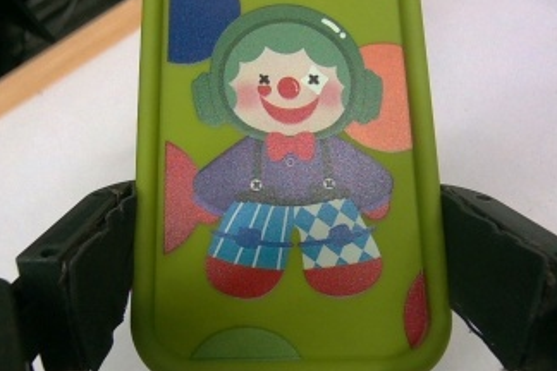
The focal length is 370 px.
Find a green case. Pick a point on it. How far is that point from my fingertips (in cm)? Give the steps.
Where the fingertips would meet: pixel (282, 217), depth ≈ 11.4 cm
Green case: pixel (289, 294), depth ≈ 8.2 cm
Forward = object depth − fingertip depth = 8.2 − 11.4 = -3.2 cm
Right of the fingertips ≈ -0.1 cm
Down from the fingertips ≈ 1.5 cm
Straight-line distance = √(forward² + right² + down²) = √((-3.2)² + (-0.1)² + 1.5²) = 3.5 cm
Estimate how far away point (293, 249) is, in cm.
8.4
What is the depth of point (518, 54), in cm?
20.7
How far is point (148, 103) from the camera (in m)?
0.09
